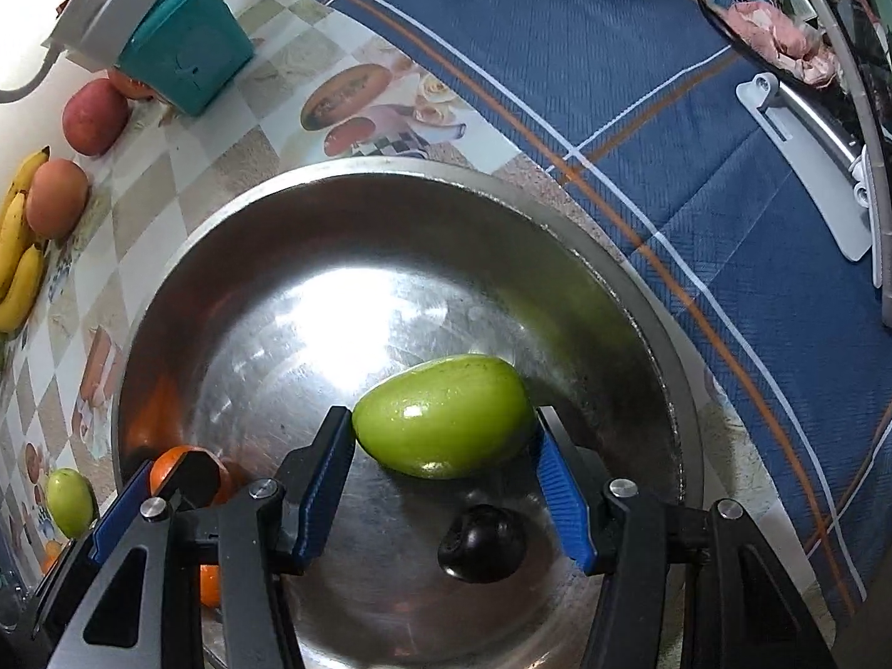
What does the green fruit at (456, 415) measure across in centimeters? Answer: 3.4
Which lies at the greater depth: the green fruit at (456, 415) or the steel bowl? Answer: steel bowl
